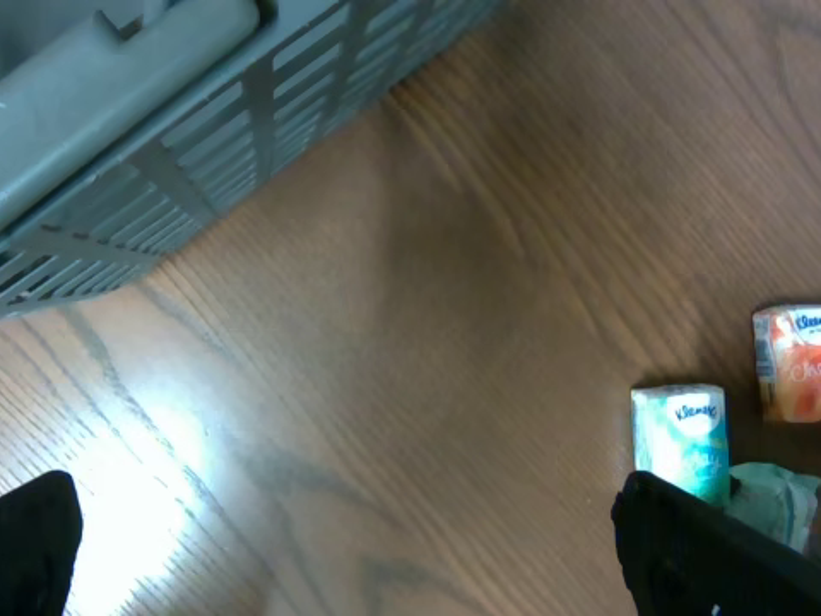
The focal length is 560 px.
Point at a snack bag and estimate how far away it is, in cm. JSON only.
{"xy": [801, 332], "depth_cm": 35.5}
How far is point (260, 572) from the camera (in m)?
0.35
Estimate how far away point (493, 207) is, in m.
0.37
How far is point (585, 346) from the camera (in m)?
0.37
